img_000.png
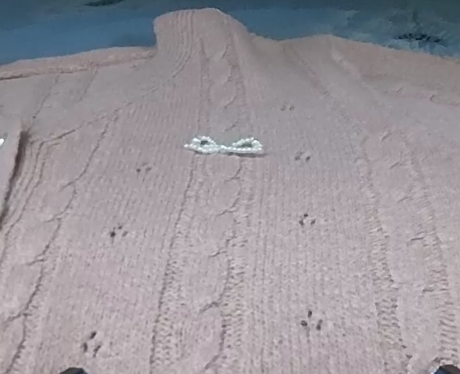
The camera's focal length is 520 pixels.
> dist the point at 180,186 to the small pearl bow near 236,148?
39 millimetres
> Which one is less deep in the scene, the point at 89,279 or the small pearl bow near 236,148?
the point at 89,279
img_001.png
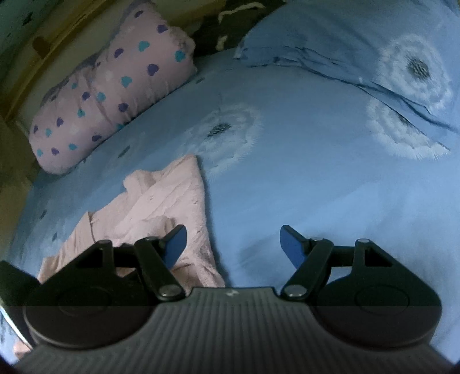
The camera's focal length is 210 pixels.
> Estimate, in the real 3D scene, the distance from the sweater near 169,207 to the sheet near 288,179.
157 millimetres
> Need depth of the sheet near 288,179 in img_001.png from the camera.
241 millimetres
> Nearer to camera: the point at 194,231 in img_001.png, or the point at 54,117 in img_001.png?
the point at 194,231 in img_001.png
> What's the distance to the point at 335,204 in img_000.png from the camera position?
201 millimetres
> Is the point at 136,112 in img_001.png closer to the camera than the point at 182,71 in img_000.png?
no
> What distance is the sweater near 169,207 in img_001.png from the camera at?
277 millimetres
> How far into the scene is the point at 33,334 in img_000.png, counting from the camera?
151 millimetres
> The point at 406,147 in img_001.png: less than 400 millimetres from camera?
yes
